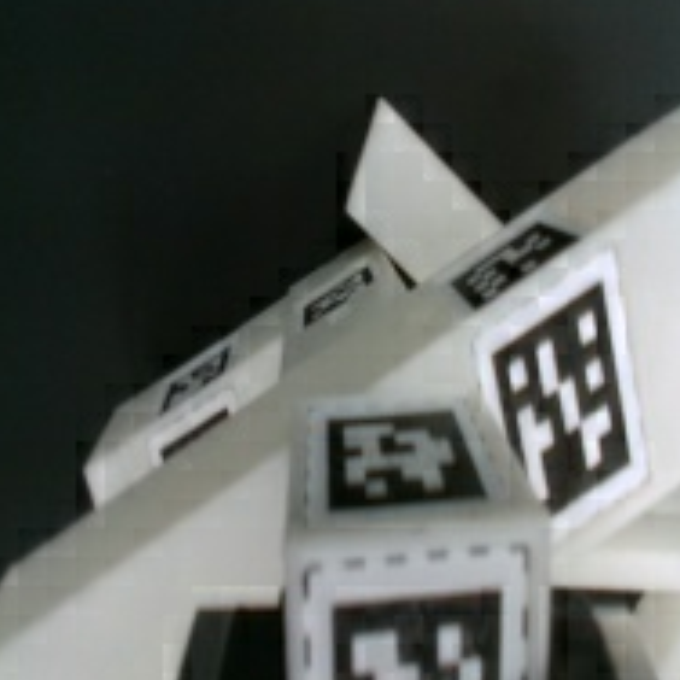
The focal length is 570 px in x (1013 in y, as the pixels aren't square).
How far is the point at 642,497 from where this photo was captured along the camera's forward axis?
0.379 feet

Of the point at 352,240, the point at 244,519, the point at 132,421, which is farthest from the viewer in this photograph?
the point at 352,240

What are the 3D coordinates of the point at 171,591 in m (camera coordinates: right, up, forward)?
(-0.030, -0.025, 0.103)

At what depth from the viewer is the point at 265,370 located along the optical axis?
16.0cm

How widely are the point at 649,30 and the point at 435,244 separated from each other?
0.086 metres

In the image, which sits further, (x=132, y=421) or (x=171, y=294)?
(x=171, y=294)

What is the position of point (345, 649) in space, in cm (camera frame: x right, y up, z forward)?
(0.1, -2.0, 6.7)

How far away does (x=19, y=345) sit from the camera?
0.657 ft

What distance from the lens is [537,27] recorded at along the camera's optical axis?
0.181m

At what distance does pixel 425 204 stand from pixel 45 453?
0.141 meters

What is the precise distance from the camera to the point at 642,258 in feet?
0.363

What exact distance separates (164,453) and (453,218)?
8.7 cm

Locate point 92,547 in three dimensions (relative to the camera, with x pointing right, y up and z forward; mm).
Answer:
(-46, -22, 109)

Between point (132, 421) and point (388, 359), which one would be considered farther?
point (132, 421)

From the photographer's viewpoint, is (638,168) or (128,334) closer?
(638,168)

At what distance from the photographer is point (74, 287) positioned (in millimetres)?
197

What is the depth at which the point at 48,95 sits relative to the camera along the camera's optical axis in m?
0.189

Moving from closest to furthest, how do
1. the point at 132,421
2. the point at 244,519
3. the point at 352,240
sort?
the point at 244,519
the point at 132,421
the point at 352,240

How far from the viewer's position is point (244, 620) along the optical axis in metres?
0.079

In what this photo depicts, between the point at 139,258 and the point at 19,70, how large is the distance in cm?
4.9

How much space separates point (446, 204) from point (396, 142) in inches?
0.67

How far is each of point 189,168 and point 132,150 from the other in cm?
1.9

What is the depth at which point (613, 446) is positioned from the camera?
0.113m
